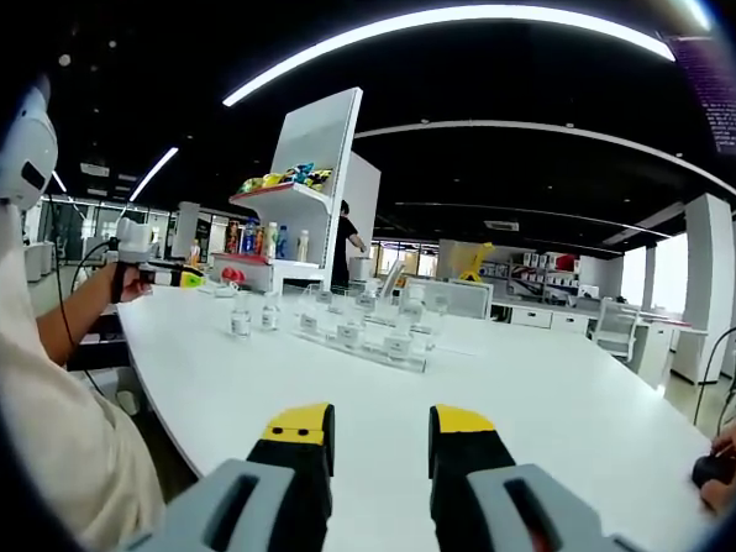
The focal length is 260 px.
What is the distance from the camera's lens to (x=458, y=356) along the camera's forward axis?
582 millimetres

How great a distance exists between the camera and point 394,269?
1898 millimetres

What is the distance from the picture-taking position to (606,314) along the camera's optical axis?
64.43 inches

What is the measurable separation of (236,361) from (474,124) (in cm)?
308.4

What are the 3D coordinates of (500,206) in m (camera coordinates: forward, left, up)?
(4.565, -2.599, 1.386)

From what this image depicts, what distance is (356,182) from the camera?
11.611 feet

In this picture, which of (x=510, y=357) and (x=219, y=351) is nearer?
(x=219, y=351)

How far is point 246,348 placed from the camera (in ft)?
1.504

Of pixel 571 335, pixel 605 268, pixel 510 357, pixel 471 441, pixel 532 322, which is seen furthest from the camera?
pixel 605 268

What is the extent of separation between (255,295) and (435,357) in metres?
0.850

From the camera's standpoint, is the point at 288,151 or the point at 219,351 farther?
the point at 288,151

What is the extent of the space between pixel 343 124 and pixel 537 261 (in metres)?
4.942

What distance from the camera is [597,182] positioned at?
2.559 metres

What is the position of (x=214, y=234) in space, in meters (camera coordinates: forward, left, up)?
(6.125, 4.159, 1.138)

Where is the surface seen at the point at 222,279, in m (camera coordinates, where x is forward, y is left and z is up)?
(1.129, 0.704, -0.015)

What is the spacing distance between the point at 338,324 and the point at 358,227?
323.1cm

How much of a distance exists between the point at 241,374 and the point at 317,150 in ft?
4.878

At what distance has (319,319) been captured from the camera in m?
0.591

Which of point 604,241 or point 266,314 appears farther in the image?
point 604,241

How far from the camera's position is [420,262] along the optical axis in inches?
211.12

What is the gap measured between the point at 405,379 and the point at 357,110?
158.9 centimetres

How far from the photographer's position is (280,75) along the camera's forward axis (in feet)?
5.815

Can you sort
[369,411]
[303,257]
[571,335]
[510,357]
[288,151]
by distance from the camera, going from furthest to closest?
[288,151]
[303,257]
[571,335]
[510,357]
[369,411]
